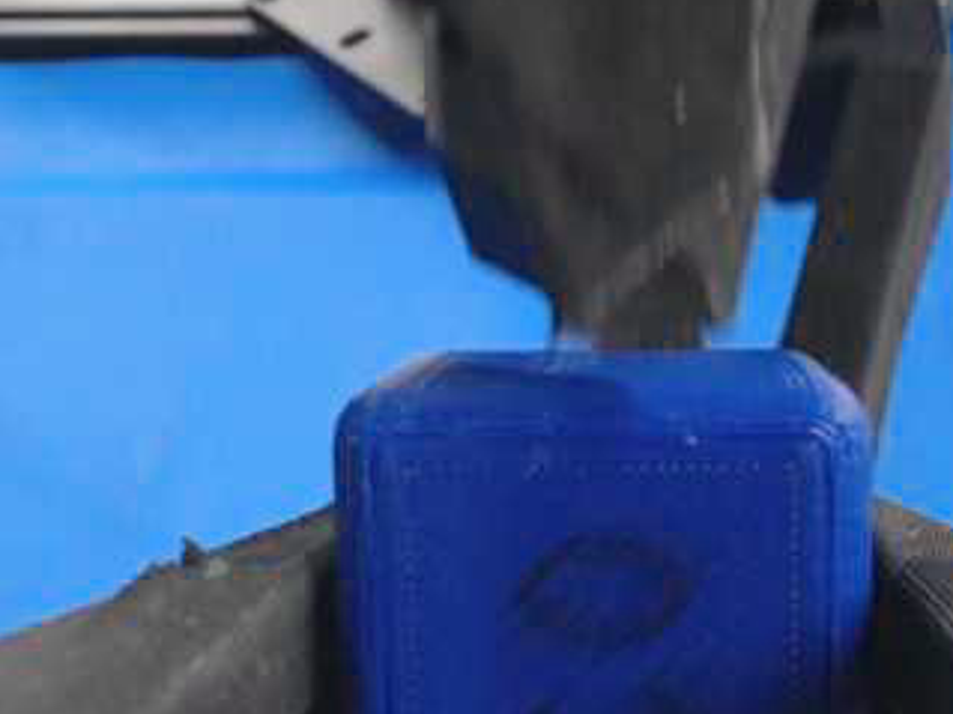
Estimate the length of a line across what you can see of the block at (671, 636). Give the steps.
True size ≈ 3.6 cm
Edge pixels: (339, 636), (864, 636)
Apparent size = 864 - 339 = 525 px
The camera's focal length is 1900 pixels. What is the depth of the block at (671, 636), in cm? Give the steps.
Distance from the camera = focal length × true size / apparent size = 1900 × 3.6 / 525 = 13.0 cm
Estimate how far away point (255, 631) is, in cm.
12.5
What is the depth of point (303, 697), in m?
0.136
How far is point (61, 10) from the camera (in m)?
0.621
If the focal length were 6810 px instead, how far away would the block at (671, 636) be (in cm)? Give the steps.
Distance from the camera = focal length × true size / apparent size = 6810 × 3.6 / 525 = 46.7 cm
